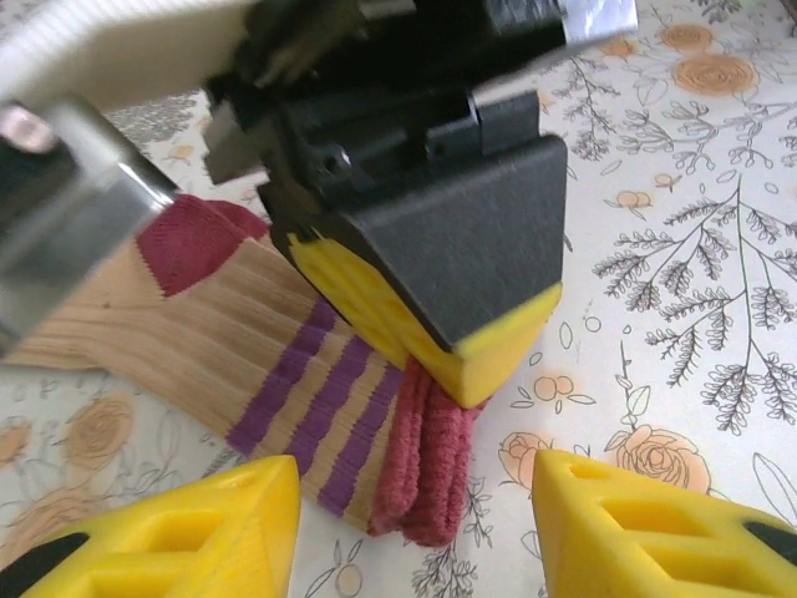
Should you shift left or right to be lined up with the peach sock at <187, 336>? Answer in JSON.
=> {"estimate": "left"}
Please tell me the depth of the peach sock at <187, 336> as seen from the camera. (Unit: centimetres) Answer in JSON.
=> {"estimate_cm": 19.5}
